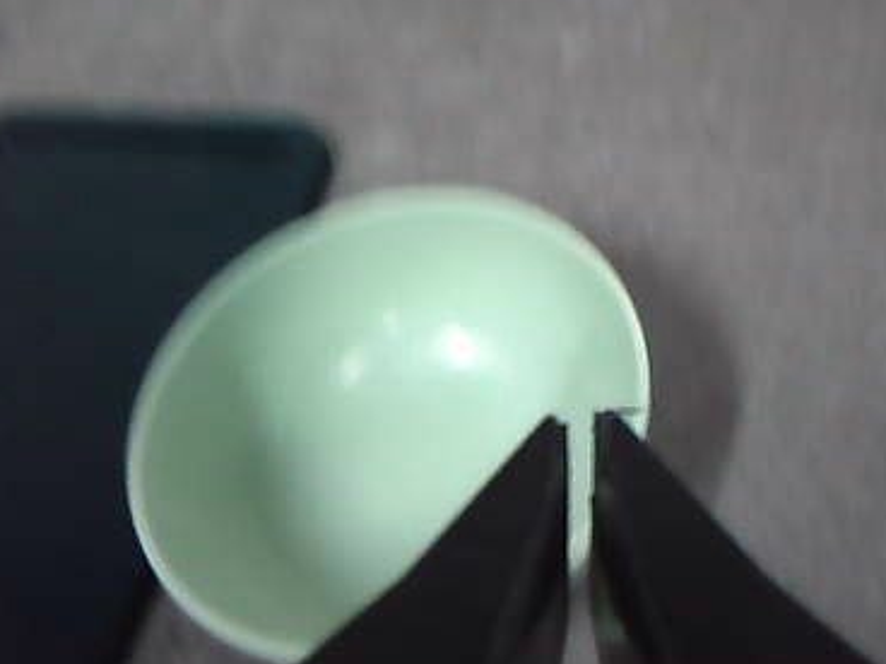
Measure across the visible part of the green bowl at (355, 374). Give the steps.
Physical span ≈ 13.8 cm
Edge pixels: (127, 497), (638, 322)
Apparent span = √((638 − 127)² + (497 − 322)²) = 540 px
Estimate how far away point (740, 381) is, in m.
0.34
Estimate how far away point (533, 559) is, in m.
0.09
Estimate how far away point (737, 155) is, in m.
0.39
